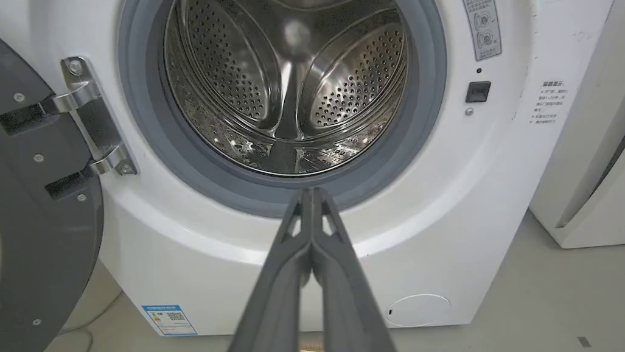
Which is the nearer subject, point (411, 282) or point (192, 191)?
point (192, 191)

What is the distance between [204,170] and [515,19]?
1.233 ft

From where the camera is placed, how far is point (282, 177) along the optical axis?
0.471 meters

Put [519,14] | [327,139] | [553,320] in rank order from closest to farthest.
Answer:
[519,14]
[327,139]
[553,320]

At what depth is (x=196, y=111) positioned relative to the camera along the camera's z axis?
440 millimetres

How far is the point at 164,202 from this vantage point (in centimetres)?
40.1

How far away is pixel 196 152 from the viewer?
40.7 centimetres

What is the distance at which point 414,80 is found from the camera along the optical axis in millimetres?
315

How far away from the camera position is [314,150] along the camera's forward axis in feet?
1.499

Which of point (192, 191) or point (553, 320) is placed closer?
point (192, 191)

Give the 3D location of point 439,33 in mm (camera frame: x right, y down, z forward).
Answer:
(119, -135, 276)

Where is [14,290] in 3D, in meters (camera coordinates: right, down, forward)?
(-0.306, 0.118, 0.292)

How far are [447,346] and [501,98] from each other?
1.558ft

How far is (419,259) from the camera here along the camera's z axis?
433mm

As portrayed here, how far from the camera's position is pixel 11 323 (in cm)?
29.9

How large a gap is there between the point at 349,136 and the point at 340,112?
0.037 metres

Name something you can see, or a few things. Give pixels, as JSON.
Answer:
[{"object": "steel drum", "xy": [289, 83]}]

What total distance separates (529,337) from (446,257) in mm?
313
